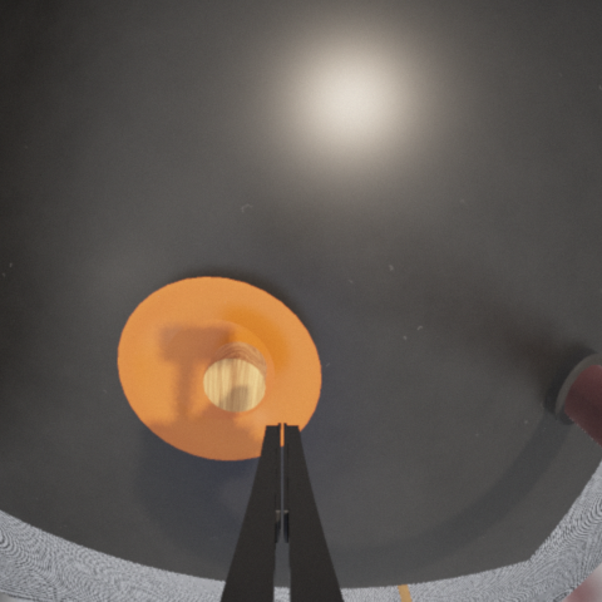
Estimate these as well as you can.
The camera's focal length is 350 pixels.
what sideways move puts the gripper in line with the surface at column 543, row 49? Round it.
right by 9in
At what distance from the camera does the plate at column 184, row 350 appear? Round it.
11in
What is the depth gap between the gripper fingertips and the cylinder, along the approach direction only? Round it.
5in
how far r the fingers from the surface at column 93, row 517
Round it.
16in
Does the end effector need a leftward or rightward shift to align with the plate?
left
